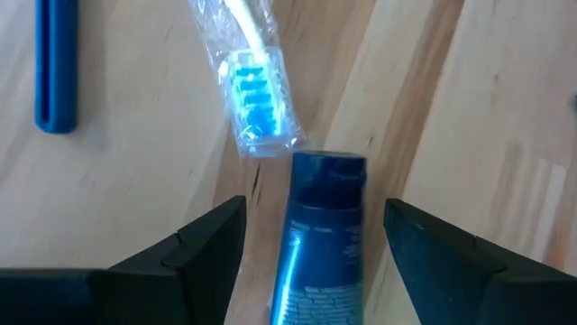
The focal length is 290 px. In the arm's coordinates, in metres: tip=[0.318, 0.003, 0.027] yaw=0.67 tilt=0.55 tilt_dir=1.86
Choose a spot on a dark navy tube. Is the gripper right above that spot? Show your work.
Dark navy tube: pixel (317, 298)
Spot straight below the gripper: (317, 215)
Gap right in the picture ≈ -0.001 m
Gap up in the picture ≈ -0.029 m
Picture right, in the arm's axes = (cos(yaw), sin(yaw)) = (cos(0.67), sin(0.67)) = (0.784, 0.621)
Picture up, in the arm's axes = (-sin(yaw), cos(yaw)) = (-0.621, 0.784)
Move = gap right · picture right + gap up · picture up = -0.001 · (0.784, 0.621) + (-0.029) · (-0.621, 0.784) = (0.017, -0.023) m
Goal = tip + move = (0.318, 0.003) + (0.017, -0.023) = (0.335, -0.020) m
Distance to move = √(0.017² + (-0.023)²) = 0.029 m
Lined up (within 0.02 m)? 0.029 ≥ 0.02, so no
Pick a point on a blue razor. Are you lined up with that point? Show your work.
Blue razor: pixel (63, 53)
Spot straight below the gripper: (317, 215)
Gap right in the picture ≈ -0.094 m
Gap up in the picture ≈ 0.059 m
Picture right, in the arm's axes = (cos(yaw), sin(yaw)) = (cos(0.67), sin(0.67)) = (0.784, 0.621)
Picture up, in the arm's axes = (-sin(yaw), cos(yaw)) = (-0.621, 0.784)
Move = gap right · picture right + gap up · picture up = -0.094 · (0.784, 0.621) + 0.059 · (-0.621, 0.784) = (-0.110, -0.012) m
Goal = tip + move = (0.318, 0.003) + (-0.110, -0.012) = (0.208, -0.009) m
Distance to move = √((-0.110)² + (-0.012)²) = 0.111 m
Lined up (within 0.02 m)? 0.111 ≥ 0.02, so no
